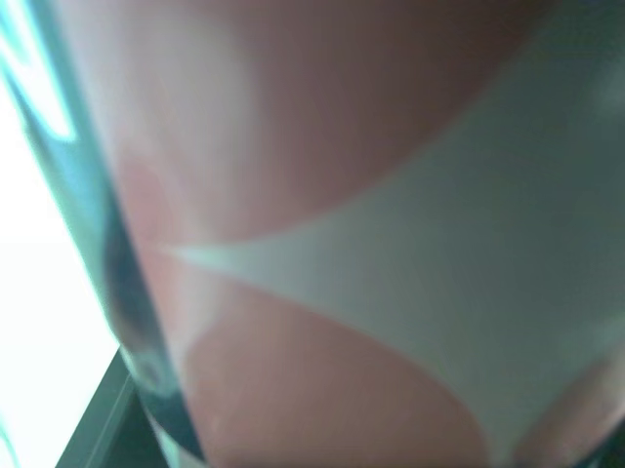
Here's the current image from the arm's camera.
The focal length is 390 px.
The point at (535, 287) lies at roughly 8.8 cm from the camera.
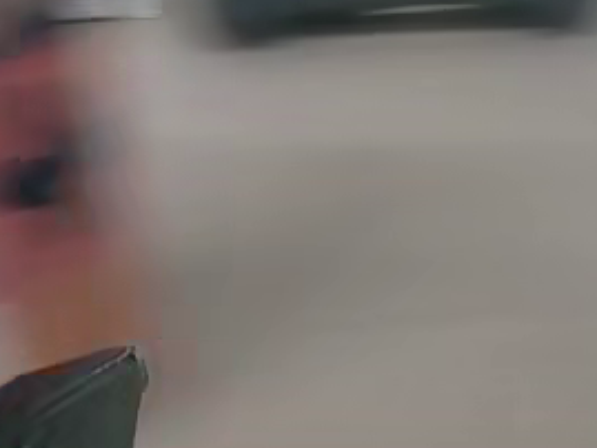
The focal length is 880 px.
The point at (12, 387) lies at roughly 8.0 cm from the camera.
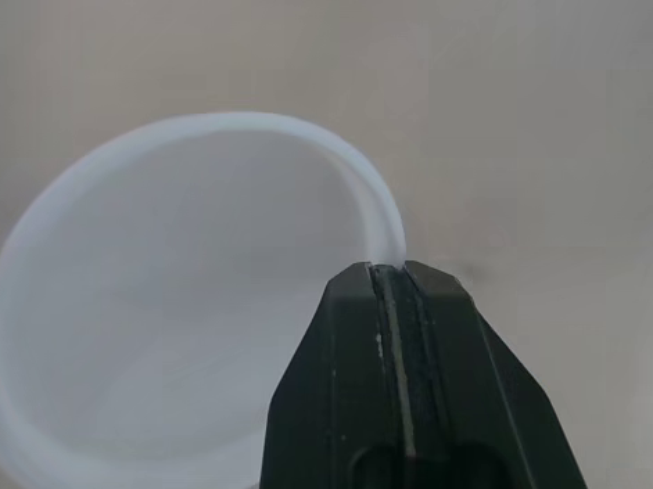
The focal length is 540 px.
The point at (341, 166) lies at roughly 9.7 cm from the camera.
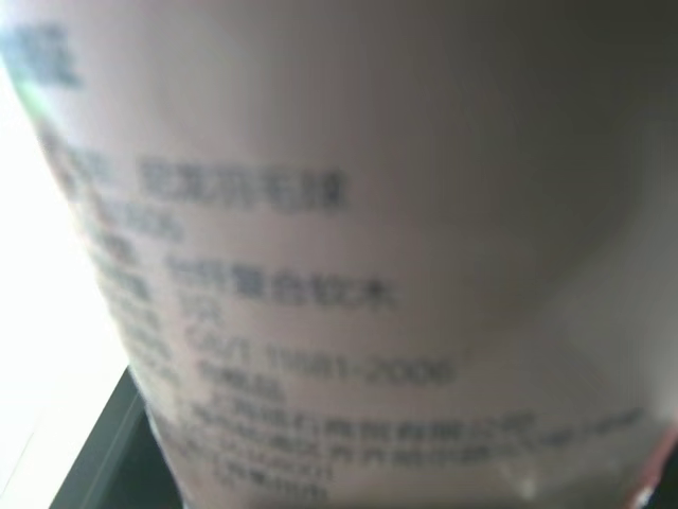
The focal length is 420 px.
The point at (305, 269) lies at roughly 5.0 cm from the camera.
